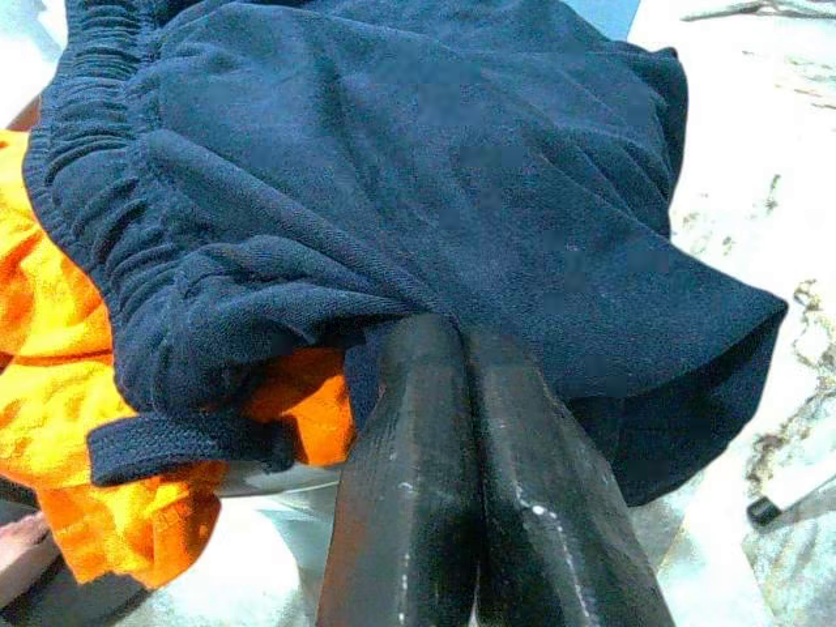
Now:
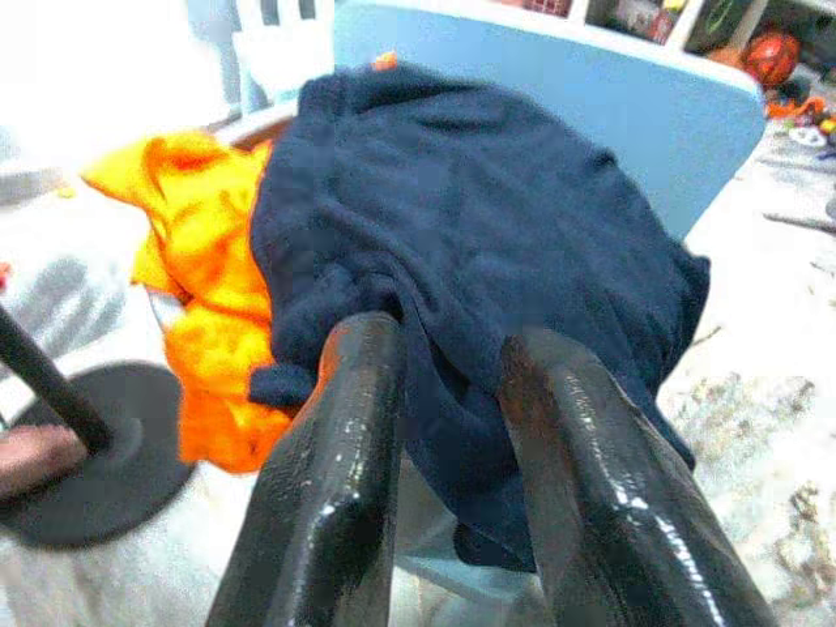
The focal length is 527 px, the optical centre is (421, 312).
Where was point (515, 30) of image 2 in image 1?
out of view
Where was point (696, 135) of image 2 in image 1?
out of view
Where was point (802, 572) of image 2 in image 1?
[825, 363]
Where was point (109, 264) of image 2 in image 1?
hidden
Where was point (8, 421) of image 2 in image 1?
out of view
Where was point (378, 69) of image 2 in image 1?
out of view
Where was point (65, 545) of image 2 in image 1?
out of view
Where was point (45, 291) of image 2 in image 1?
out of view
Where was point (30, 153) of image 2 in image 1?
out of view
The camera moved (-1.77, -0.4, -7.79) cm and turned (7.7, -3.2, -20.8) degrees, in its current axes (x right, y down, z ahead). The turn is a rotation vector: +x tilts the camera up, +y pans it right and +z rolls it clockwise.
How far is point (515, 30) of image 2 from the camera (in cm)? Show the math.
Same point in image 1: out of view, so can't triangulate
Estimated depth ≈ 42.0 cm
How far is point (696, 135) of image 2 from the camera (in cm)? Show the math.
Same point in image 1: out of view, so can't triangulate
Estimated depth ≈ 42.2 cm
